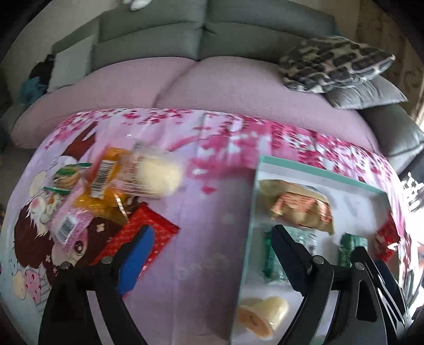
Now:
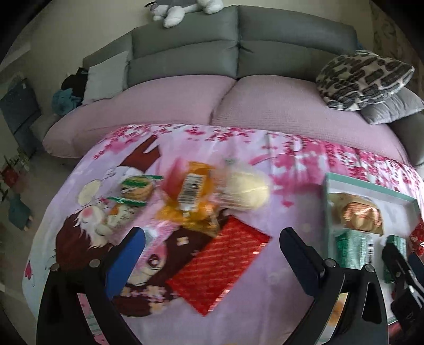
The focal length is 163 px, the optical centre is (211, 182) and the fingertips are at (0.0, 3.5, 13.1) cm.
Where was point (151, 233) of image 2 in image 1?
[72, 220]
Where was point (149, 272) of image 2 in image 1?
[75, 258]
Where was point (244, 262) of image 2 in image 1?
[149, 254]
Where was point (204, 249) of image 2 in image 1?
[115, 237]
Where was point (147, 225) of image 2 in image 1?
[68, 213]
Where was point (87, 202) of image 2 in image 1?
[35, 193]
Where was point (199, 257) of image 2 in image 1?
[110, 245]
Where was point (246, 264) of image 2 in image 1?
[154, 256]
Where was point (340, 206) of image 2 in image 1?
[270, 196]
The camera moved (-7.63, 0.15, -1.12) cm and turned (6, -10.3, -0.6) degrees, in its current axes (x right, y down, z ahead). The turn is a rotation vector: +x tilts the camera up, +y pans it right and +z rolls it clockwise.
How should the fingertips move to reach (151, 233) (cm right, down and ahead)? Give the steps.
Match in image 1: (72, 220)
Lens distortion: too large to triangulate
Depth by eye: about 18.0 cm
Right of the camera: about -7.1 cm
Down from the camera: about 6.1 cm
Offset = (right, down, depth) - fingertips = (-7.1, 6.1, 18.0) - (0.0, 3.5, 13.1) = (-7.1, 2.6, 4.9) cm
If I closed now, would that point be between the fingertips? no
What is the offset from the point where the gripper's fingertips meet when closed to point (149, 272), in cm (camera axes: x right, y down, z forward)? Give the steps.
Match in image 1: (75, 258)
Lens distortion: too large to triangulate
Depth by eye: about 17.3 cm
Right of the camera: about -7.8 cm
Down from the camera: about 11.3 cm
Offset = (right, down, depth) - fingertips = (-7.8, 11.3, 17.3) - (0.0, 3.5, 13.1) = (-7.8, 7.8, 4.2) cm
If I closed now, would that point be between the fingertips? no
